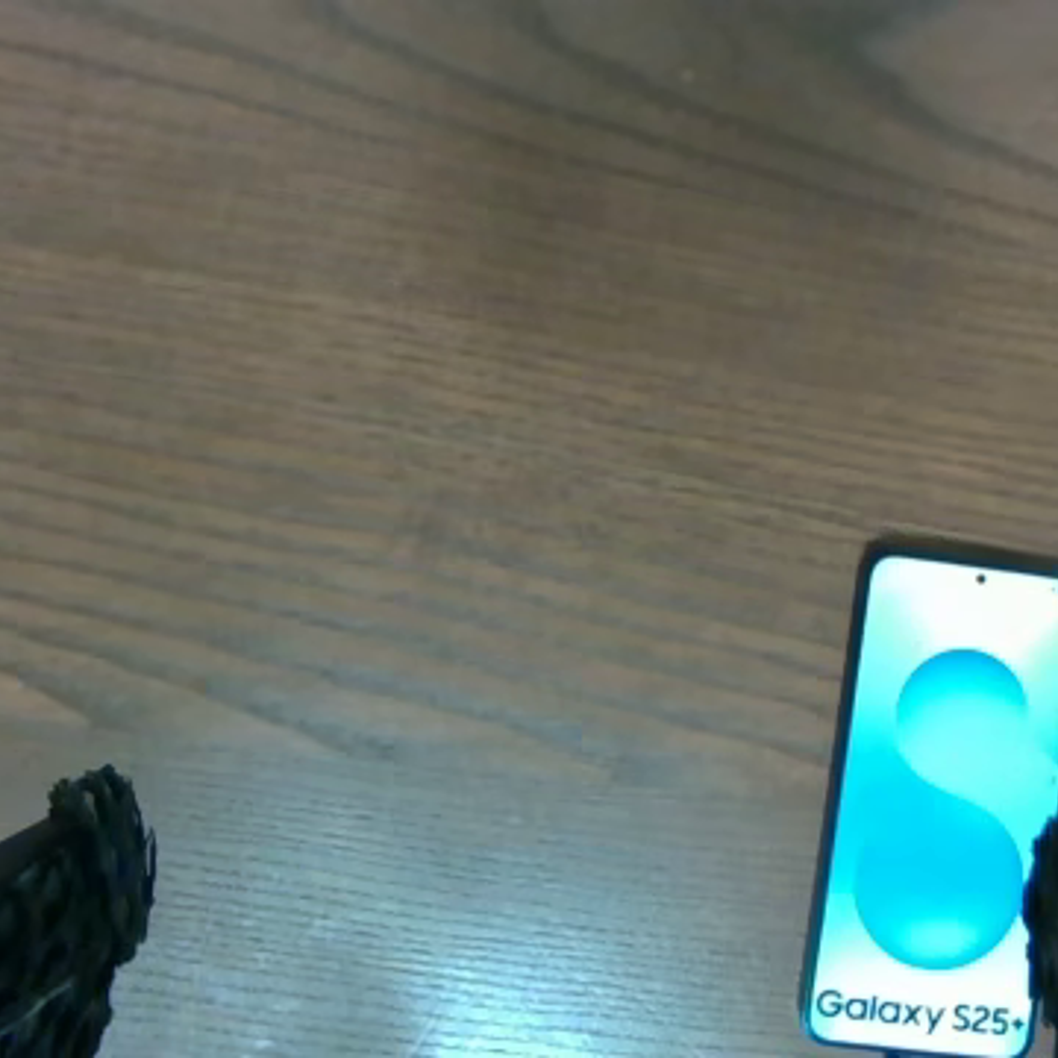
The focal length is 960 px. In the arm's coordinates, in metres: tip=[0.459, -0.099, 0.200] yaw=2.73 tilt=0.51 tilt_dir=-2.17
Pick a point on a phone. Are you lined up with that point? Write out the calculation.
Phone: at (965, 677)
Going straight down, the gripper lands at: (516, 662)
Error right in the image ≈ 0.141 m
Error up in the image ≈ -0.004 m
Image right, in the arm's axes = (cos(yaw), sin(yaw)) = (cos(2.73), sin(2.73)) = (-0.916, 0.400)
Image up, in the arm's axes = (-sin(yaw), cos(yaw)) = (-0.400, -0.916)
Move = error right · image right + error up · image up = 0.141 · (-0.916, 0.400) + (-0.004) · (-0.400, -0.916) = (-0.128, 0.060) m
Goal = tip + move = (0.459, -0.099) + (-0.128, 0.060) = (0.331, -0.039) m
Length of the move = √((-0.128)² + 0.060²) = 0.141 m
Lined up (within 0.02 m)? 0.141 ≥ 0.02, so no
